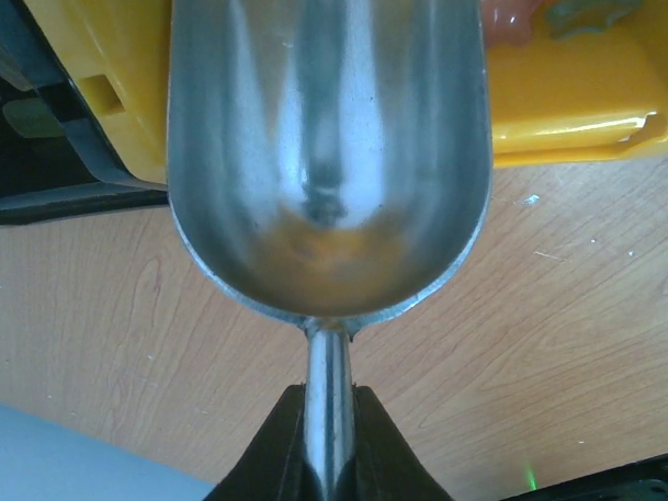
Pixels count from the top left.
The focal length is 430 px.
<question>The surface at x=460, y=305 and the surface at x=527, y=120: which one is nearer to the camera?</question>
<answer>The surface at x=527, y=120</answer>
<question>Find the distance between the surface at x=612, y=110 and the camera. In inches, please.</question>
<answer>4.0 inches</answer>
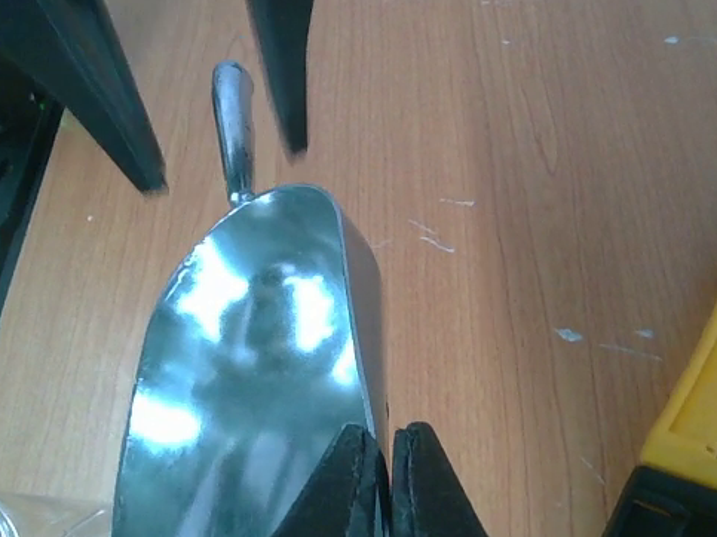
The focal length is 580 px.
<question>The surface at x=210, y=512 and the surface at x=189, y=261: which one is nearer to the camera?</question>
<answer>The surface at x=210, y=512</answer>
<question>Find the distance between the surface at x=254, y=206 and the camera. In inches, please.</question>
<answer>6.1 inches</answer>
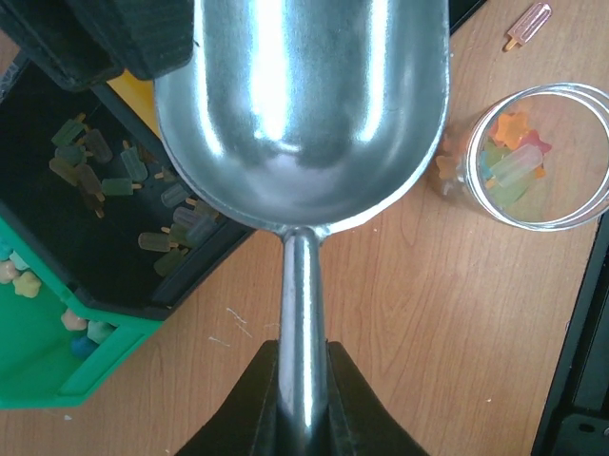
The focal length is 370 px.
<question>The surface at x=82, y=374 and the surface at x=66, y=66: which one is nearer to the camera?</question>
<answer>The surface at x=66, y=66</answer>
<question>Find the distance between the surface at x=133, y=326 and the camera. In inches, please.</question>
<answer>11.2 inches</answer>
